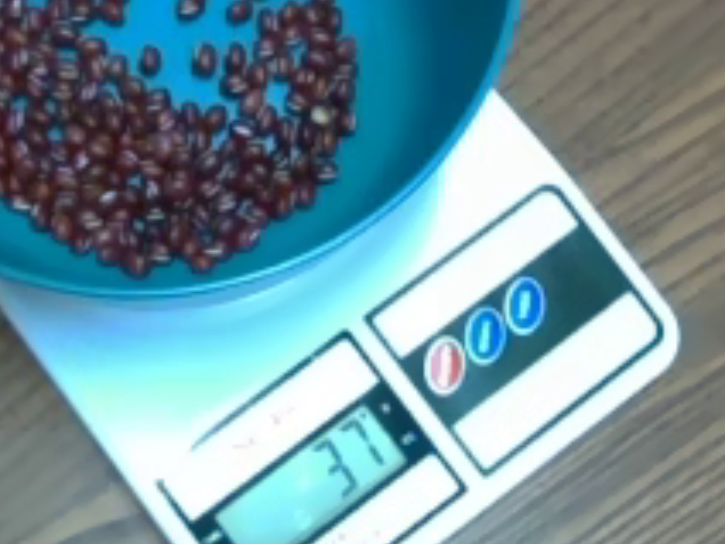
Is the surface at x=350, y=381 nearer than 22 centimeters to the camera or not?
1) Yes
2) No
2)
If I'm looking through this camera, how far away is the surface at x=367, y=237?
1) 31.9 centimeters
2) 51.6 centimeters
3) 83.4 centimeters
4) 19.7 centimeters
1)
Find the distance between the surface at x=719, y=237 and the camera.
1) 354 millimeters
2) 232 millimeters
1)
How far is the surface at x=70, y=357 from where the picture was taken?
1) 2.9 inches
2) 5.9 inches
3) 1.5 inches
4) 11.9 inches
4)
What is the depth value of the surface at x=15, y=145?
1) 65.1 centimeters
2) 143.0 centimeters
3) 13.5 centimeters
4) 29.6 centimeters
4)
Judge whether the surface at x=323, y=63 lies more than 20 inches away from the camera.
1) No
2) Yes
1)
